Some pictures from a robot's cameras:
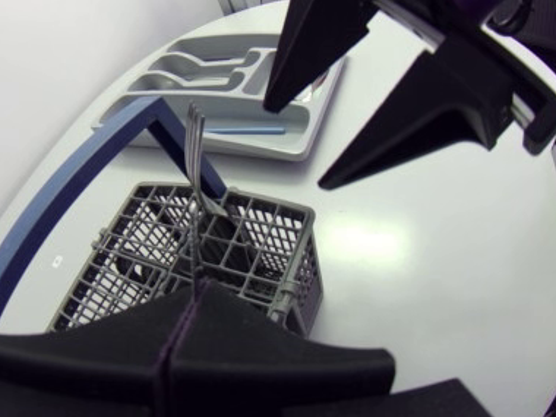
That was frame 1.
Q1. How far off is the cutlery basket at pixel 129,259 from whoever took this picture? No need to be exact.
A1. about 21 centimetres

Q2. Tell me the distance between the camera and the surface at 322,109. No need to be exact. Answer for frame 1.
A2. about 40 centimetres

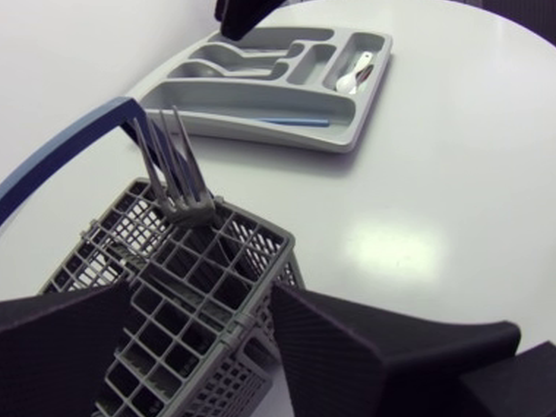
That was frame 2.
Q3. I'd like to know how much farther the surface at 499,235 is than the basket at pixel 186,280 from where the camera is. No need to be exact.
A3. about 9 centimetres

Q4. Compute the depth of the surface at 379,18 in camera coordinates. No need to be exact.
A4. about 59 centimetres

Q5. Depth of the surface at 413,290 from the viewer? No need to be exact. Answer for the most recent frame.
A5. about 26 centimetres

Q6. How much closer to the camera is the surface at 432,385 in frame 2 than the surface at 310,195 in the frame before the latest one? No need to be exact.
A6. 32 centimetres

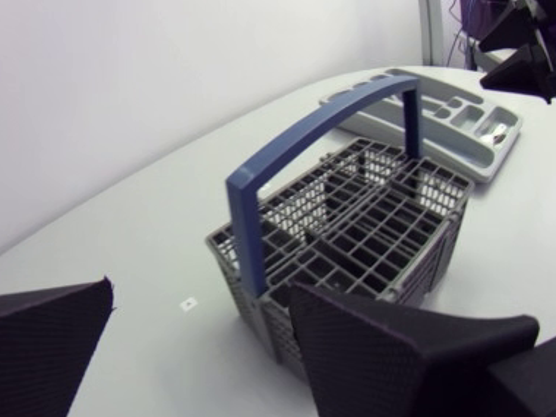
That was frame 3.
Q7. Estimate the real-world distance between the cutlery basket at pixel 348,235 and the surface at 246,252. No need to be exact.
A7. about 10 centimetres

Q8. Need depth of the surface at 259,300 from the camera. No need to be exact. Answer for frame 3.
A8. about 23 centimetres

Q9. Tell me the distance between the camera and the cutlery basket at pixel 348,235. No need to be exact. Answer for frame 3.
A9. about 26 centimetres

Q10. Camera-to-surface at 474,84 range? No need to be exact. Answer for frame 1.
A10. about 10 centimetres

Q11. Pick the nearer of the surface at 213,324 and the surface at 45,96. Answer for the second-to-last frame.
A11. the surface at 213,324

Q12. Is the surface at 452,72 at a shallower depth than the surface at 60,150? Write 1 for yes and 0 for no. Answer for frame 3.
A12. 0

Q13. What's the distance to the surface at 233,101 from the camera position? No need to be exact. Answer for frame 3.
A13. about 76 centimetres

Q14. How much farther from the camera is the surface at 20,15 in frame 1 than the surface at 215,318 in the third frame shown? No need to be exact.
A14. 9 centimetres

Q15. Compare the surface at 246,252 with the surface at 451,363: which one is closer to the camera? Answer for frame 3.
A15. the surface at 451,363

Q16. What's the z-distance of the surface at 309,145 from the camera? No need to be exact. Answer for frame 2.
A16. about 38 centimetres

